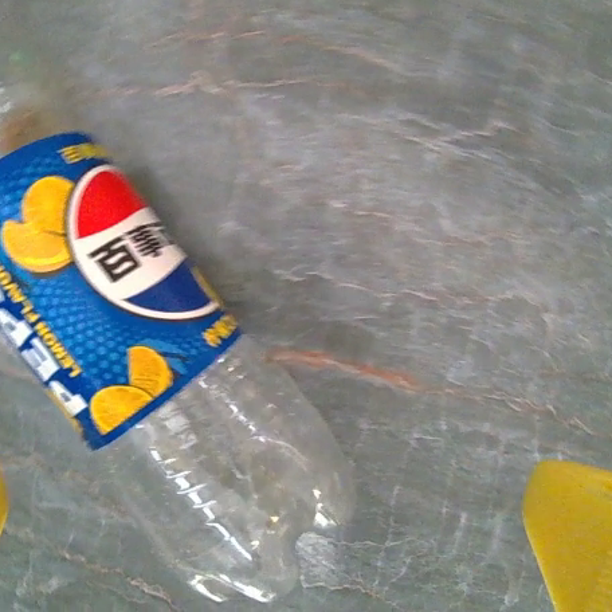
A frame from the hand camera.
Which edge of the photo, right or left, is the blue-capped bottle at pixel (117, 317) farther from?
Answer: right
If the gripper and the blue-capped bottle at pixel (117, 317) were listed in the camera's left-to-right order, would the blue-capped bottle at pixel (117, 317) come last?
Answer: no
